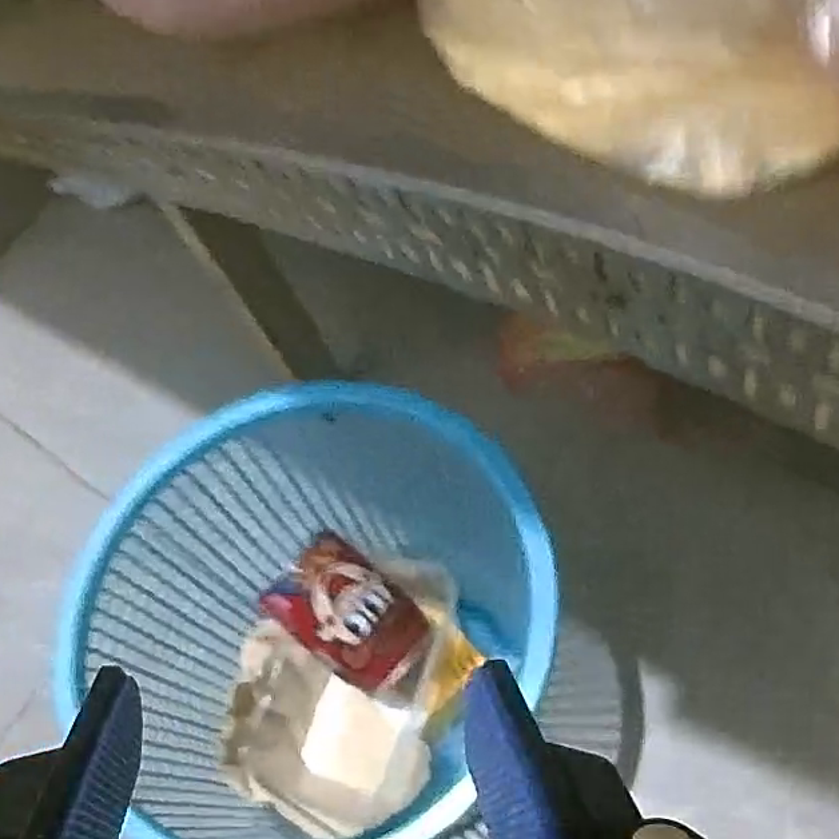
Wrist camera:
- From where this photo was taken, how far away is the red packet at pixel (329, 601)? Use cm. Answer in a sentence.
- From where the picture was taken, the red packet at pixel (329, 601) is about 49.9 centimeters away.
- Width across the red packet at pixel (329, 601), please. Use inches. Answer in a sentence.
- The span of the red packet at pixel (329, 601) from edge to edge is 2.5 inches.
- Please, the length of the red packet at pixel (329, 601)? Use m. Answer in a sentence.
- The estimate for the length of the red packet at pixel (329, 601) is 0.096 meters.
